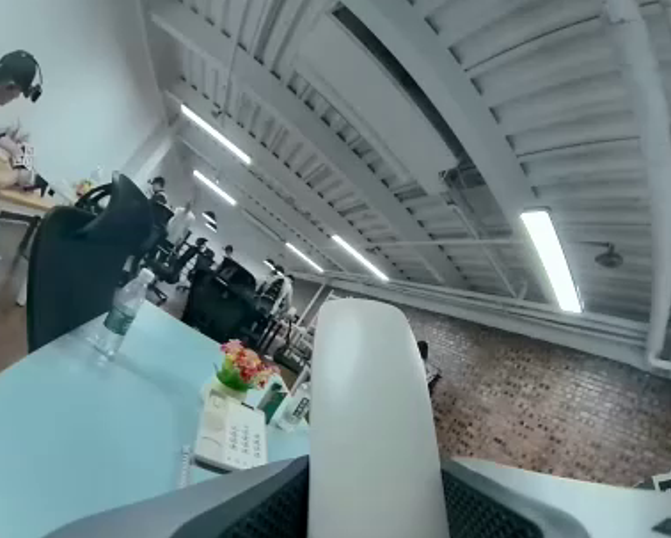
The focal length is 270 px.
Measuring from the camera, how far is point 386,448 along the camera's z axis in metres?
0.086

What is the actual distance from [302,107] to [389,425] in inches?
133.86

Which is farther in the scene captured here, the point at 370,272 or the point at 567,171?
the point at 370,272

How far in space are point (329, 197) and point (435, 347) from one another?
3116 mm

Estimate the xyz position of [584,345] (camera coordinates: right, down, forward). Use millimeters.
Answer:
(2673, 716, 2069)

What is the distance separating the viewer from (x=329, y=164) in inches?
125.31

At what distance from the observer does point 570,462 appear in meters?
1.612

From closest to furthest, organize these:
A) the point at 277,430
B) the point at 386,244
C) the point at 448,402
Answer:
the point at 277,430 < the point at 448,402 < the point at 386,244

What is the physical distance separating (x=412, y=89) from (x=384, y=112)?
0.278 meters

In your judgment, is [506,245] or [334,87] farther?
[506,245]

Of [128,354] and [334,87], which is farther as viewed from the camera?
[334,87]

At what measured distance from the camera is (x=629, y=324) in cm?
161.8

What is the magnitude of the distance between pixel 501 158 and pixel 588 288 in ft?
6.199

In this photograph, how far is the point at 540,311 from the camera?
2.505 metres

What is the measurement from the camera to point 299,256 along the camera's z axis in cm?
571.3

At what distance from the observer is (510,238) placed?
2280 millimetres

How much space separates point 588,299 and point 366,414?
3646mm

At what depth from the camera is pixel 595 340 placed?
2.011 meters

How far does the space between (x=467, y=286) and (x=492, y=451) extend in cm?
263.6

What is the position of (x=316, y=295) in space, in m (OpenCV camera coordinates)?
(-0.380, 0.526, 5.405)

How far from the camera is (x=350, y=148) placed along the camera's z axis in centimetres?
316.3

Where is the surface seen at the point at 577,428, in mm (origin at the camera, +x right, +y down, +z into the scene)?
(2516, 1583, 1781)

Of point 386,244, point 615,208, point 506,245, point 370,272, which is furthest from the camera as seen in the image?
point 370,272
